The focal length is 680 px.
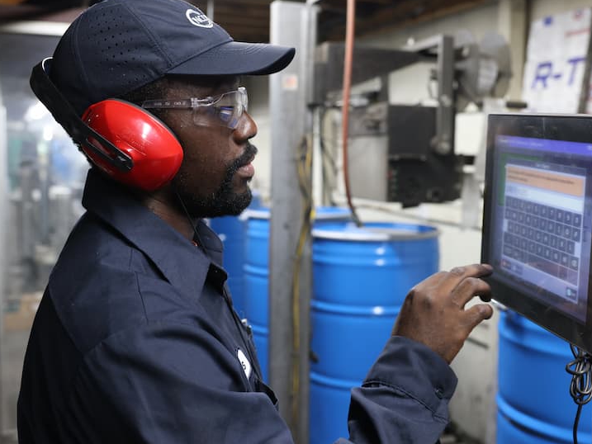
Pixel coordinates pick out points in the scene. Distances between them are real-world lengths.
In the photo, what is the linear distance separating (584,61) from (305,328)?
1641 millimetres

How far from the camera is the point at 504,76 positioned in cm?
266

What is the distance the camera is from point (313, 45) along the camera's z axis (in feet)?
8.78

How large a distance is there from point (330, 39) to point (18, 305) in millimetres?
2941

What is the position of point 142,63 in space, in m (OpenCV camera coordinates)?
(-0.23, -0.24, 1.05)

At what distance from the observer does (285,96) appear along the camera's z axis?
8.79 ft

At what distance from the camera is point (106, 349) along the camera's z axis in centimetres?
88

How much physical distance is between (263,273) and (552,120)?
8.00ft

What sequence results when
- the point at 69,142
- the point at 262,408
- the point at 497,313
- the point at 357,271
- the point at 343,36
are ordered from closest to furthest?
the point at 262,408 < the point at 357,271 < the point at 497,313 < the point at 69,142 < the point at 343,36

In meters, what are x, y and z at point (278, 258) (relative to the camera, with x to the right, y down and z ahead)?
(-0.07, 0.15, 2.79)

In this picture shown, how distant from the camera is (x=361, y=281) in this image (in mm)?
2847

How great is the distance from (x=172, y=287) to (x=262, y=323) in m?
2.40

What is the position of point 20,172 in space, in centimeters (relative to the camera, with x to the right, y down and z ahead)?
(-171, -31, 434)

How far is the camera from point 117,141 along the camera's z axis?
104cm

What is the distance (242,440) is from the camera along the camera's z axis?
2.95 feet

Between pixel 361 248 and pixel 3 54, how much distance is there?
2.45 m

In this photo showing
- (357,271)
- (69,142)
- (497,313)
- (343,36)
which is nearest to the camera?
(357,271)

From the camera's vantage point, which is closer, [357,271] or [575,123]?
[575,123]

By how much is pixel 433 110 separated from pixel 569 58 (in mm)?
743

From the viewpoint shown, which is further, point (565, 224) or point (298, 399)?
point (298, 399)

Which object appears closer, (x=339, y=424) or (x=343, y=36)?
(x=339, y=424)

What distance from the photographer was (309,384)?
2.90 m

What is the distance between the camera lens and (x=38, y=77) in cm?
112
